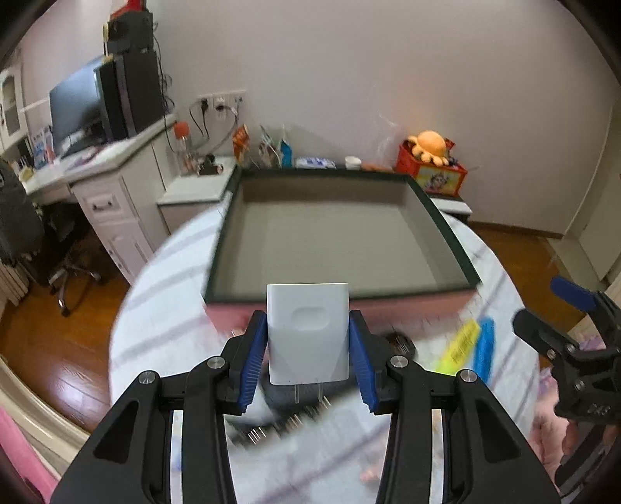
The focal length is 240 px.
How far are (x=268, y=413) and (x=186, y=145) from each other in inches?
42.60

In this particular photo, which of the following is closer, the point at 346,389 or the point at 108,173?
the point at 346,389

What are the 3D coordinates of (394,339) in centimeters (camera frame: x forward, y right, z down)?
(21.7, 8.9, 8.4)

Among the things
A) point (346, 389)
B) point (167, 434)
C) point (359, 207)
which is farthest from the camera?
point (359, 207)

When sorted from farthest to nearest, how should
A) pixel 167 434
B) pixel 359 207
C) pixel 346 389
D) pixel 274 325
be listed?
pixel 359 207
pixel 346 389
pixel 274 325
pixel 167 434

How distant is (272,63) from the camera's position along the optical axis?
0.80 meters

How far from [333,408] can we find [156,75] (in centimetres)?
126.3

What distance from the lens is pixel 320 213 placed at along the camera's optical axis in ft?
1.18

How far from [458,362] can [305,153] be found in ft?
3.74

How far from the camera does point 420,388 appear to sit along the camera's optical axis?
0.06 meters

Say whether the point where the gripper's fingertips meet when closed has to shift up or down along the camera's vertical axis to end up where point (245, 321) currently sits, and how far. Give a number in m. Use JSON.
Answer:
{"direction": "down", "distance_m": 0.027}

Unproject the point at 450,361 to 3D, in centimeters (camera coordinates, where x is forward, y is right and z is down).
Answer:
(19.1, 14.7, 10.8)

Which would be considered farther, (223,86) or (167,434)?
(223,86)

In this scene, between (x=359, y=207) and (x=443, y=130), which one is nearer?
(x=359, y=207)

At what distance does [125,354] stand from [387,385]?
261 millimetres

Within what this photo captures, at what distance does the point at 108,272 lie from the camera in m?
1.10

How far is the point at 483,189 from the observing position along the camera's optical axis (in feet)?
4.15

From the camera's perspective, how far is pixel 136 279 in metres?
0.99

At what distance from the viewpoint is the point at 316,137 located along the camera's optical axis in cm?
106.5

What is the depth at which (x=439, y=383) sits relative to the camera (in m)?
0.07

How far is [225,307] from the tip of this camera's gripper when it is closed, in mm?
96

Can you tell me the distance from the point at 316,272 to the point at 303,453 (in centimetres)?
19.7

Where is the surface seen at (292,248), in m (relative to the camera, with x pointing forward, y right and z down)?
(0.308, -0.016, -0.009)

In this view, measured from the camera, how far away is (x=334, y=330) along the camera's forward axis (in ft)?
0.37

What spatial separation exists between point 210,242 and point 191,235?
0.04 meters

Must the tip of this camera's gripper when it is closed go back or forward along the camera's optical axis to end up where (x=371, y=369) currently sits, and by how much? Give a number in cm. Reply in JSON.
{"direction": "back", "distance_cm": 5.6}

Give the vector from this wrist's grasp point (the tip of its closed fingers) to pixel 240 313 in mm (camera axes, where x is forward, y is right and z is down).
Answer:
(72, -57, 17)
